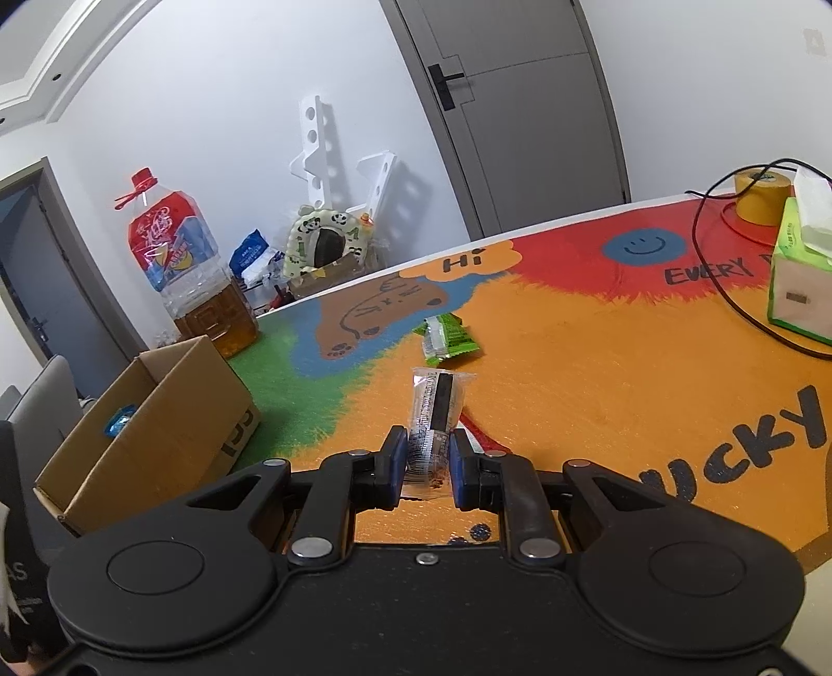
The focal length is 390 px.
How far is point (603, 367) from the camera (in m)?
0.250
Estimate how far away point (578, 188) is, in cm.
171.9
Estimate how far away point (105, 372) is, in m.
2.265
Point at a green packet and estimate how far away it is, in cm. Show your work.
Position in the image: (447, 338)
Edges: (438, 315), (453, 358)
Size in the image = √((453 - 438)² + (358 - 315)²) = 46 px
Physical size ≈ 3.8 cm
Distance = focal length × physical size / size in the image = 390 × 3.8 / 46 = 32.2 cm
